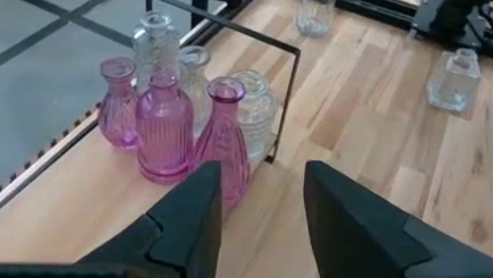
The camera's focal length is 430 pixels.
Q1. How far are the pincers' tips from the pink vase at pixel (164,107)?
1: 1.37 m
2: 0.85 m
3: 0.53 m
4: 0.33 m
A1. 4

